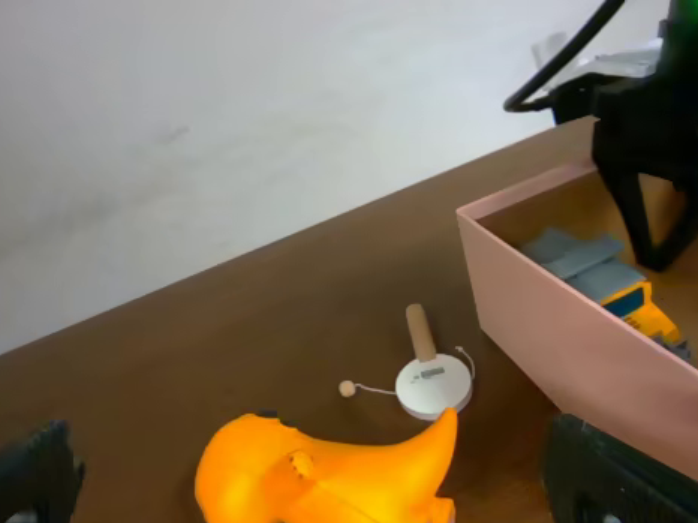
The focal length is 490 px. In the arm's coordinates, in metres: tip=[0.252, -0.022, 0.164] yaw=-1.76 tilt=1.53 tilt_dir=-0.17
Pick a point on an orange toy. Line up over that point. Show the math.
Orange toy: at (280, 478)
Going straight down, the gripper lands: below the picture
Offset right in the picture ≈ -0.057 m
Offset up in the picture ≈ 0.091 m
Picture right, in the arm's axes = (cos(yaw), sin(yaw)) = (cos(-1.76), sin(-1.76)) = (-0.188, -0.982)
Picture up, in the arm's axes = (-sin(yaw), cos(yaw)) = (0.982, -0.188)
Move = offset right * picture right + offset up * picture up = -0.057 * (-0.188, -0.982) + 0.091 * (0.982, -0.188) = (0.100, 0.039) m
Goal = tip + move = (0.252, -0.022) + (0.100, 0.039) = (0.352, 0.017) m
Length of the move = sqrt(0.100^2 + 0.039^2) = 0.107 m
Lined up before moving (within 0.02 m)? 0.107 >= 0.02, so no
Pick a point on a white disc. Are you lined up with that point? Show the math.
White disc: at (435, 382)
Going straight down, the gripper lands: below the picture
Offset right in the picture ≈ 0.028 m
Offset up in the picture ≈ 0.179 m
Picture right, in the arm's axes = (cos(yaw), sin(yaw)) = (cos(-1.76), sin(-1.76)) = (-0.188, -0.982)
Picture up, in the arm's axes = (-sin(yaw), cos(yaw)) = (0.982, -0.188)
Move = offset right * picture right + offset up * picture up = 0.028 * (-0.188, -0.982) + 0.179 * (0.982, -0.188) = (0.171, -0.061) m
Goal = tip + move = (0.252, -0.022) + (0.171, -0.061) = (0.423, -0.083) m
Length of the move = sqrt(0.171^2 + (-0.061)^2) = 0.182 m
Lined up (within 0.02 m)? 0.182 >= 0.02, so no
